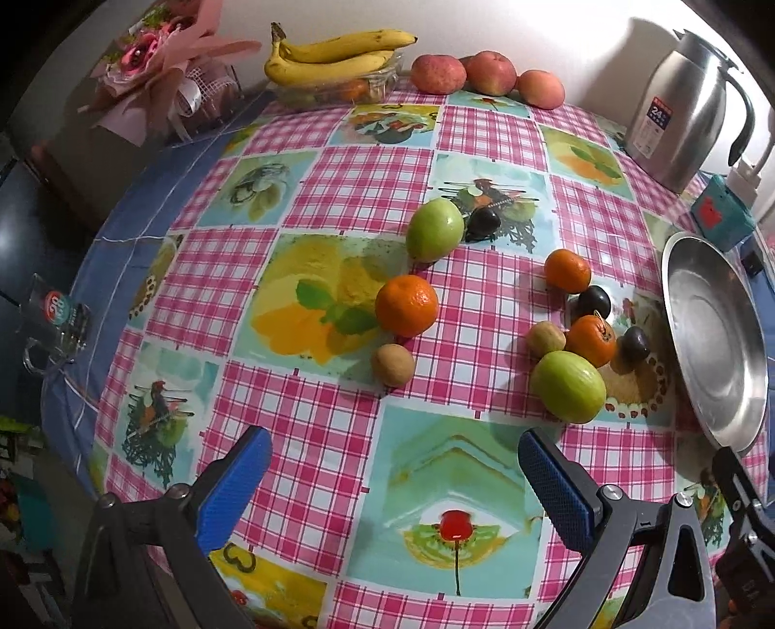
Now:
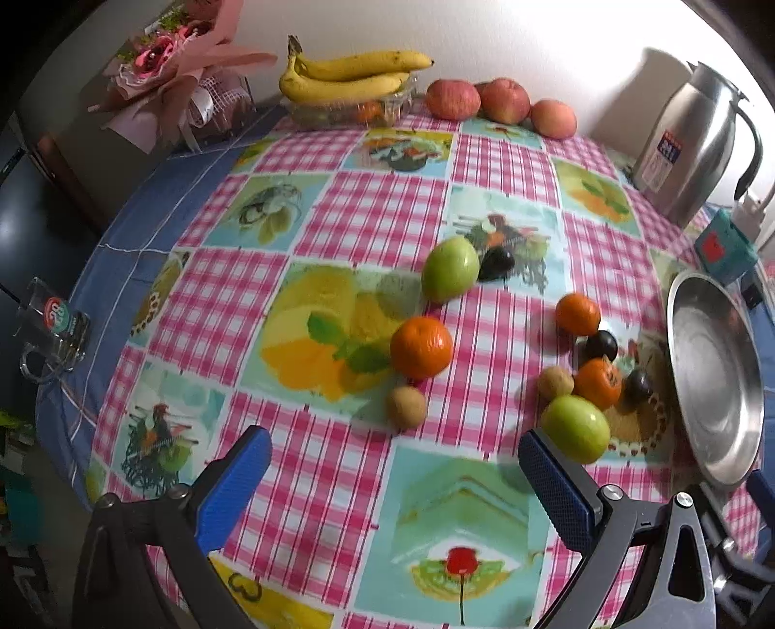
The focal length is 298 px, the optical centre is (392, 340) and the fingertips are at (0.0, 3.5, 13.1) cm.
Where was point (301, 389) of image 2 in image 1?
[291, 354]
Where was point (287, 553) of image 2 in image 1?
[280, 520]
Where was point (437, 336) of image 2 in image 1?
[421, 292]
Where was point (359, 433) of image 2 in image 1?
[348, 394]
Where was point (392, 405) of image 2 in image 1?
[379, 364]
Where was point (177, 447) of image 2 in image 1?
[174, 421]
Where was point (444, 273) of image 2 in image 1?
[428, 232]
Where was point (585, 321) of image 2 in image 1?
[575, 277]
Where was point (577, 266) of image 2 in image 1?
[566, 227]
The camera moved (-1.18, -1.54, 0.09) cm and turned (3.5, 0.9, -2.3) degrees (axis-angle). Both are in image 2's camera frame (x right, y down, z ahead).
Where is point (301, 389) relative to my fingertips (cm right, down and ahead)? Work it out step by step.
In image 1: (291, 354)
Lens distortion: too large to triangulate
Depth ~ 19.9 cm
Right of the camera ~ -6.4 cm
Down from the camera ~ 3.4 cm
From the fingertips = (right, down, depth) - fingertips = (-6.4, 3.4, 19.9) - (0.0, 3.5, 13.1) = (-6.4, -0.1, 6.8) cm
Would closing now pinch that exact spot? no
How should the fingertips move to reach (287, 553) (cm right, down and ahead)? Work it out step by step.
In image 1: (280, 520)
Lens distortion: too large to triangulate
Depth ~ 14.9 cm
Right of the camera ~ -6.8 cm
Down from the camera ~ 13.9 cm
From the fingertips = (right, down, depth) - fingertips = (-6.8, 13.9, 14.9) - (0.0, 3.5, 13.1) = (-6.8, 10.4, 1.8) cm
Would closing now pinch that exact spot? no
